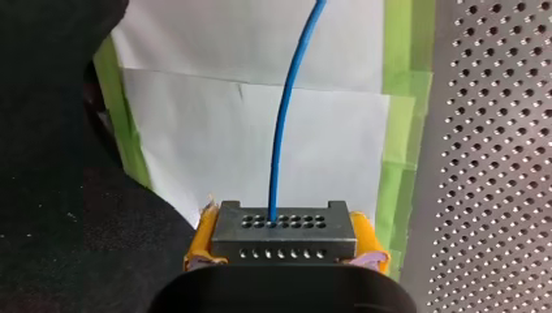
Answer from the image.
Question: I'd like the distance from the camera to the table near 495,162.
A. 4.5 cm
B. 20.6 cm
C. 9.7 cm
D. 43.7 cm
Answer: D.

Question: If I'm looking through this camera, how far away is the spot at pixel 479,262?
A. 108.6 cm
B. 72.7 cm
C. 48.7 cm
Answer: C.

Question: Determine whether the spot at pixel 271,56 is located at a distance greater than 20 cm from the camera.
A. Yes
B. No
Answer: A.

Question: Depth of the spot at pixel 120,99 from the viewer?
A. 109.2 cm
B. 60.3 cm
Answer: B.

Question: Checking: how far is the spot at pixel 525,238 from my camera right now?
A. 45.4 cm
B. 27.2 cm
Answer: A.

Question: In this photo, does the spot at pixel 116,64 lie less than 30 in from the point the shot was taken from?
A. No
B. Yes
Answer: B.

